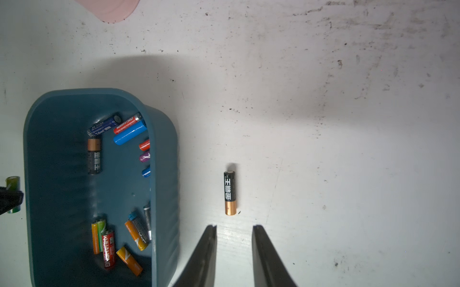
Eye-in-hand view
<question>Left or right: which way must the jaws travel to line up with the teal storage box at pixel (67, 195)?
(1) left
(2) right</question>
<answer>1</answer>
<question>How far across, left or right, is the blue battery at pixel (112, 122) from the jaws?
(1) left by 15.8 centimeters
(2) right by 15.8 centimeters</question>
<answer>1</answer>
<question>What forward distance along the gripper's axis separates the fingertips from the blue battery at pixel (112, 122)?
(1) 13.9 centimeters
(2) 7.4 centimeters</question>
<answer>1</answer>
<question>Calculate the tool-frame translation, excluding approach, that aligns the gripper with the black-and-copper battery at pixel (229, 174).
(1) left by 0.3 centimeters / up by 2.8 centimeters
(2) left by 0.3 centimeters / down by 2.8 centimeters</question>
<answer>2</answer>
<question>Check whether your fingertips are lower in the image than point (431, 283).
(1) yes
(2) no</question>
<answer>2</answer>
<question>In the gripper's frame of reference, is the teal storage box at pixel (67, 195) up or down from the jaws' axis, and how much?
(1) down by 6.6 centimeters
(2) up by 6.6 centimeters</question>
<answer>1</answer>
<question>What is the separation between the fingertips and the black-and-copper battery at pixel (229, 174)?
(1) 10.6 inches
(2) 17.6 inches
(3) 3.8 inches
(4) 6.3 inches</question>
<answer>3</answer>
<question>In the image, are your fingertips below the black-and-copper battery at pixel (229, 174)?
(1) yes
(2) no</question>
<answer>1</answer>
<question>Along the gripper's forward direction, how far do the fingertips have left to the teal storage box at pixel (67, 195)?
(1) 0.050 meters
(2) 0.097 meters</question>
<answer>2</answer>
